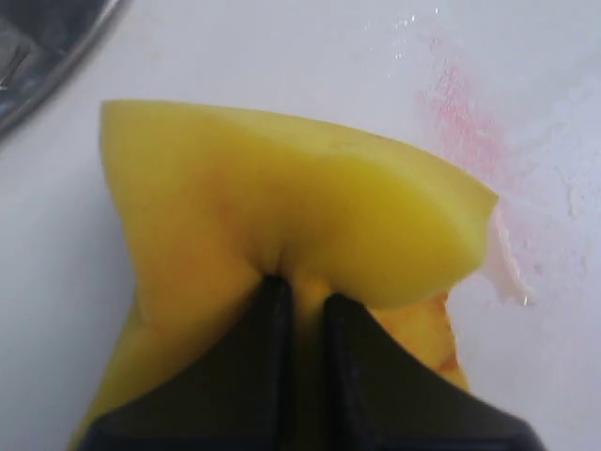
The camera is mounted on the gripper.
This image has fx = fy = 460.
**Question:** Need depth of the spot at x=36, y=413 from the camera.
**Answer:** The camera is 16.6 cm from the spot at x=36, y=413.

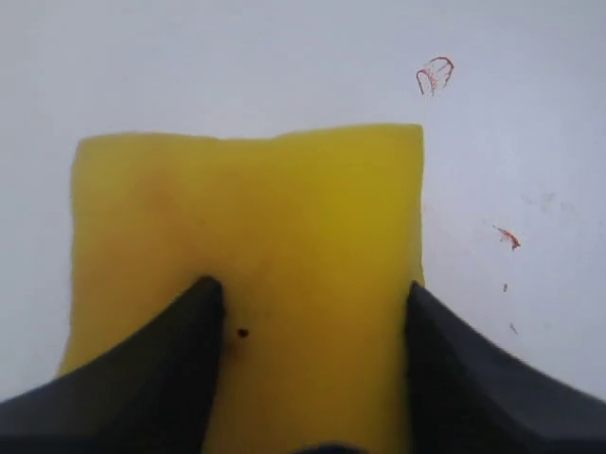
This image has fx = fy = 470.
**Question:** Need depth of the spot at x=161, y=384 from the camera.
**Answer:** The camera is 7.3 cm from the spot at x=161, y=384.

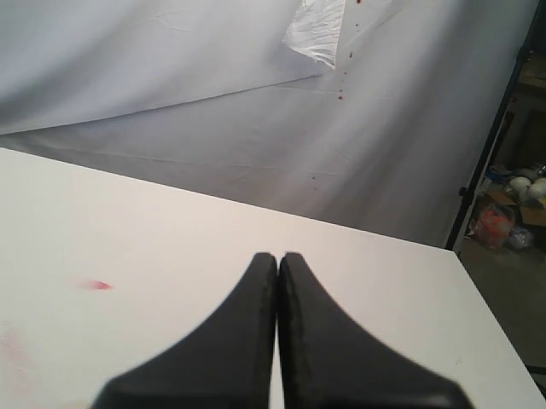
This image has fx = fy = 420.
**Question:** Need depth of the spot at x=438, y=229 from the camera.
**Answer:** The camera is 134.2 cm from the spot at x=438, y=229.

